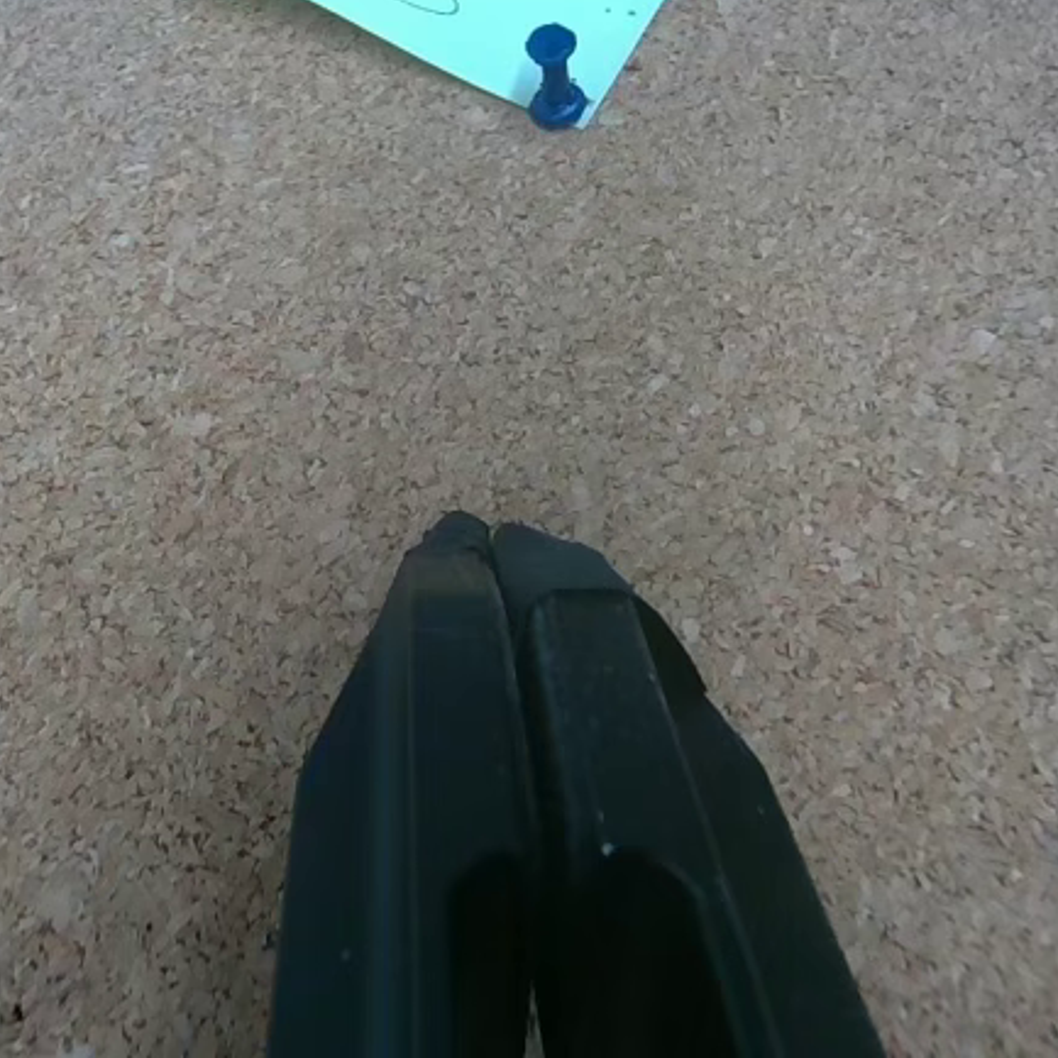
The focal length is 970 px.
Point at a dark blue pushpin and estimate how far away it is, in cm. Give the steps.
Pixel: (558, 106)
Endpoints: (555, 25), (559, 127)
Span in the image = sqrt((559 - 555)^2 + (127 - 25)^2) = 102 px
True span: about 1.4 cm
Depth = focal length * true span / span in the image = 970 * 1.4 / 102 = 13.3 cm
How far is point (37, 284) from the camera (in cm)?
13.1
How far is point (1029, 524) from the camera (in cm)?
10.9
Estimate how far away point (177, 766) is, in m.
0.100
